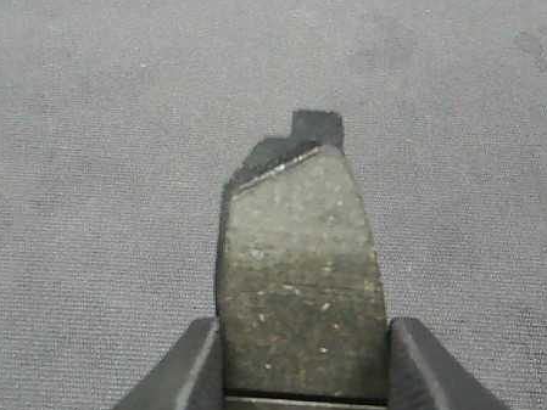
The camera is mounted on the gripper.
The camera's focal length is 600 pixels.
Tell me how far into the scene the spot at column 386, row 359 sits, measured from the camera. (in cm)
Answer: About 11.8 cm.
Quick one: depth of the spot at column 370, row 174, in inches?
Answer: Approximately 14.5 in.
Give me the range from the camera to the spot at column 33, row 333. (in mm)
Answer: The depth is 315 mm.
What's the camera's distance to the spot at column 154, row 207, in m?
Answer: 0.356 m.
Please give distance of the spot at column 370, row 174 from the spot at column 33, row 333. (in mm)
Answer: Approximately 208 mm.
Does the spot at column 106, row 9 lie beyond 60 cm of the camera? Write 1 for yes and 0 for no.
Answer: 0
